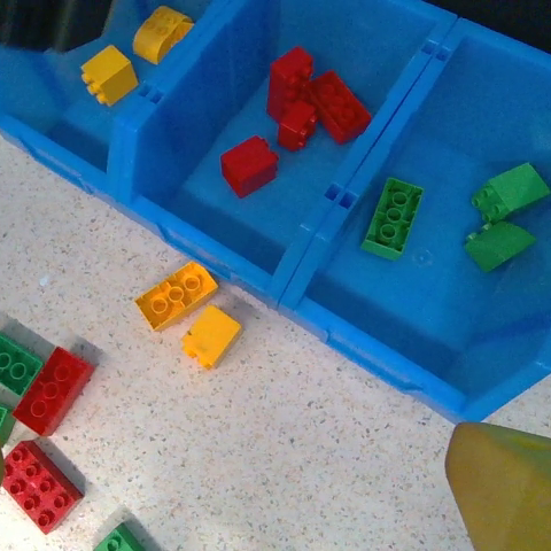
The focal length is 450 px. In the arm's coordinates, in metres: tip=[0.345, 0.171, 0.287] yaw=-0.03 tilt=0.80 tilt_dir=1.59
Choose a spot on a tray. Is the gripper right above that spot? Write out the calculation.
Tray: pixel (204, 246)
Going straight down, the gripper lands at: (241, 439)
Gap right in the image ≈ -0.023 m
Gap up in the image ≈ 0.139 m
Image right, in the arm's axes = (cos(yaw), sin(yaw)) = (cos(-0.03), sin(-0.03)) = (1.000, -0.030)
Image up, in the arm's axes = (-sin(yaw), cos(yaw)) = (0.030, 1.000)
Move = gap right × image right + gap up × image up = -0.023 × (1.000, -0.030) + 0.139 × (0.030, 1.000) = (-0.019, 0.140) m
Target = tip + move = (0.345, 0.171) + (-0.019, 0.140) = (0.326, 0.311) m
Distance to move = √((-0.019)² + 0.140²) = 0.141 m
Lined up (within 0.02 m)? 0.141 ≥ 0.02, so no
